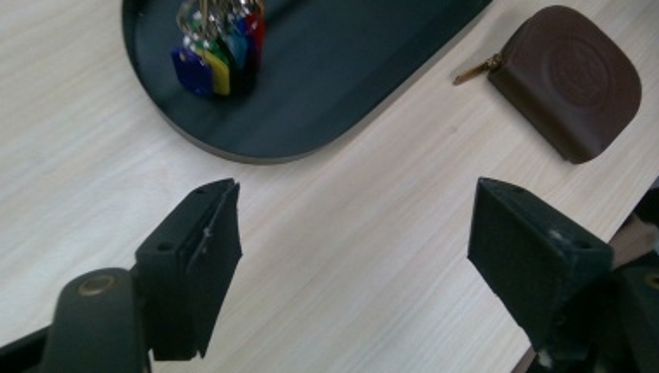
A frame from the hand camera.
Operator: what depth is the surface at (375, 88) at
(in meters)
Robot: 0.257 m.
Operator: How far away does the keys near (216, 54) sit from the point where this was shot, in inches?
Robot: 7.3 in.
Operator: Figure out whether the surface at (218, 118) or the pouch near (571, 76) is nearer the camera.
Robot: The surface at (218, 118).
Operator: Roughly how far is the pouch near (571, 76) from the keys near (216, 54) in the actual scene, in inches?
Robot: 9.8 in.
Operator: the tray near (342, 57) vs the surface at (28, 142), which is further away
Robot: The tray near (342, 57).
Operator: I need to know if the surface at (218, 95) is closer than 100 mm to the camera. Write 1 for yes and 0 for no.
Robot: 0
